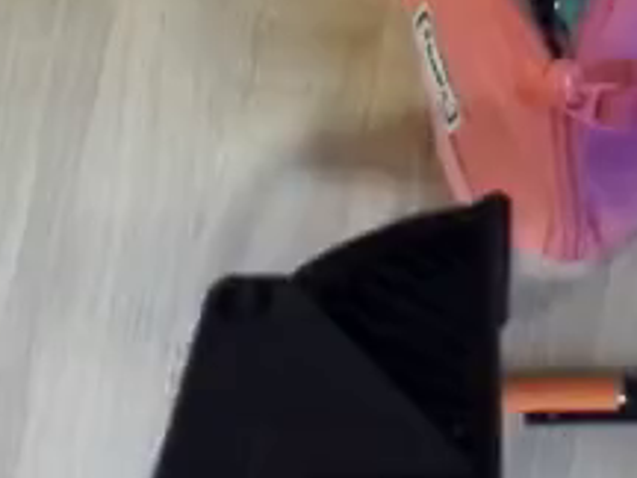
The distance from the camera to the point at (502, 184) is 0.307 meters.
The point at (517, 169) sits 0.292 meters from the camera.
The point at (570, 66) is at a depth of 0.258 meters.
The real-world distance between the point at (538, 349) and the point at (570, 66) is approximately 0.122 meters.
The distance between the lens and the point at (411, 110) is 0.362 meters.
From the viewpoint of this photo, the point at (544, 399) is 0.342 meters away.
